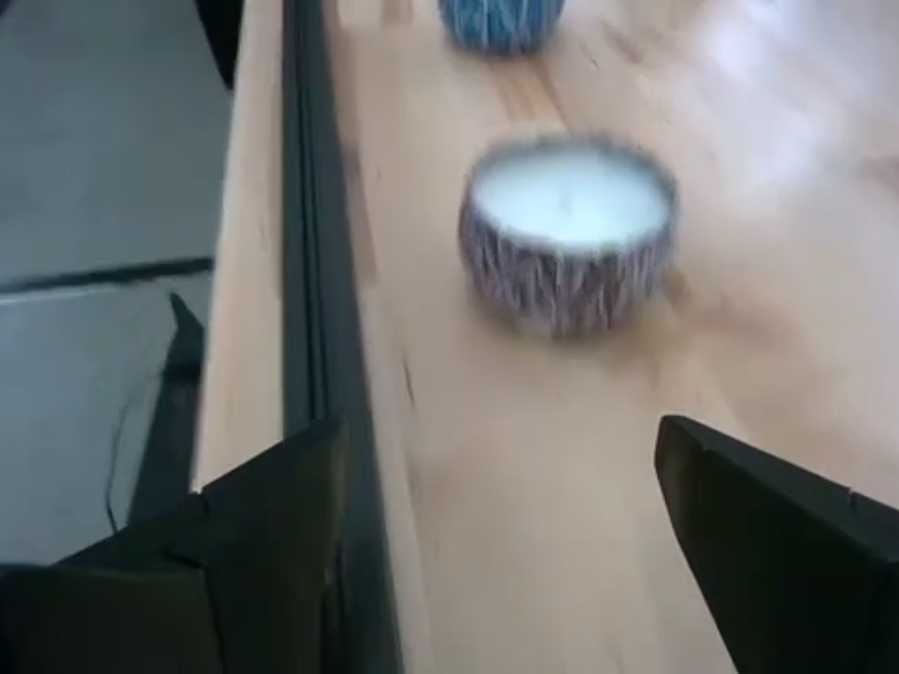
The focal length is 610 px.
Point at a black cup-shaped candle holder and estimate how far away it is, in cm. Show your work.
Location: (570, 195)
Opposite edges: (459, 235), (673, 235)
Apparent span = 673 - 459 = 214 px
Physical span ≈ 5.7 cm
Distance = focal length * physical span / apparent span = 610 * 5.7 / 214 = 16.2 cm
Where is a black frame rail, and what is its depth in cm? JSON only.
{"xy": [324, 392], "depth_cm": 15.3}
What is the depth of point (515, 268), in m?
0.156
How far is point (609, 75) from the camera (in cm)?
27.7
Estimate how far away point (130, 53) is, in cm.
215.8
